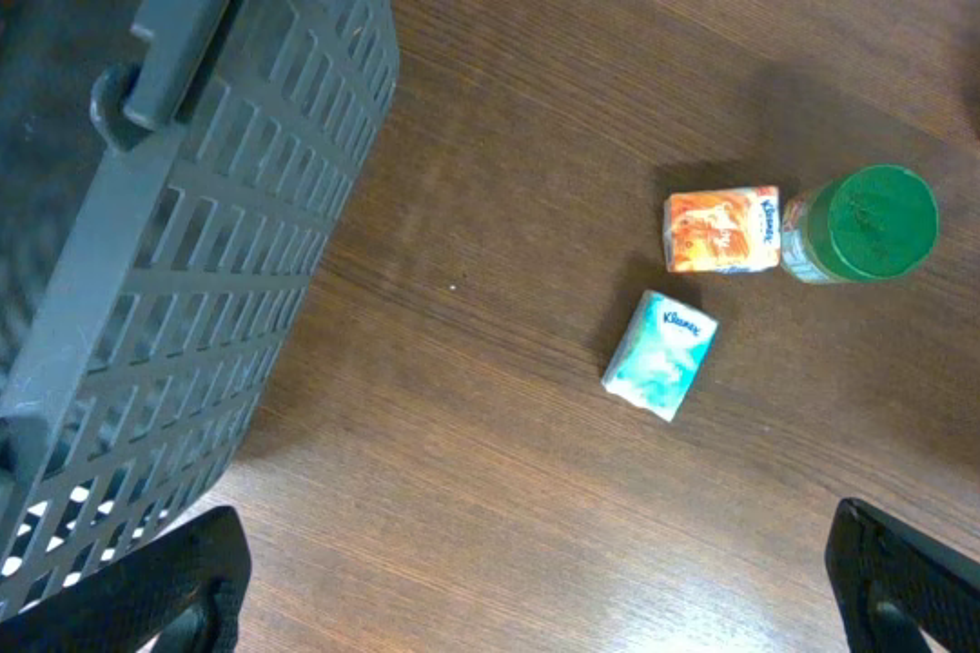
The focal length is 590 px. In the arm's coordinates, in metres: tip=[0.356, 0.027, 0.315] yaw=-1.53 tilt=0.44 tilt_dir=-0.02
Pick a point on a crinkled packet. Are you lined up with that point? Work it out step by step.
Crinkled packet: at (659, 354)
Where the gripper would land: (527, 369)
Error right in the image ≈ 0.087 m
Error up in the image ≈ 0.013 m
Image right, in the arm's axes = (cos(yaw), sin(yaw)) = (cos(-1.53), sin(-1.53)) = (0.041, -0.999)
Image up, in the arm's axes = (-sin(yaw), cos(yaw)) = (0.999, 0.041)
Move = error right · image right + error up · image up = 0.087 · (0.041, -0.999) + 0.013 · (0.999, 0.041) = (0.017, -0.086) m
New position = tip + move = (0.356, 0.027) + (0.017, -0.086) = (0.373, -0.059) m
Length of the move = √(0.017² + (-0.086)²) = 0.088 m
Lined up (within 0.02 m)? 0.088 ≥ 0.02, so no
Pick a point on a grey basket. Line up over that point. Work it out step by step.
Grey basket: at (124, 338)
Where the gripper would land: (527, 369)
Error right in the image ≈ -0.134 m
Error up in the image ≈ 0.027 m
Image right, in the arm's axes = (cos(yaw), sin(yaw)) = (cos(-1.53), sin(-1.53)) = (0.041, -0.999)
Image up, in the arm's axes = (-sin(yaw), cos(yaw)) = (0.999, 0.041)
Move = error right · image right + error up · image up = -0.134 · (0.041, -0.999) + 0.027 · (0.999, 0.041) = (0.021, 0.135) m
New position = tip + move = (0.356, 0.027) + (0.021, 0.135) = (0.377, 0.162) m
Length of the move = √(0.021² + 0.135²) = 0.137 m
Already lined up (within 0.02 m)? 0.137 ≥ 0.02, so no
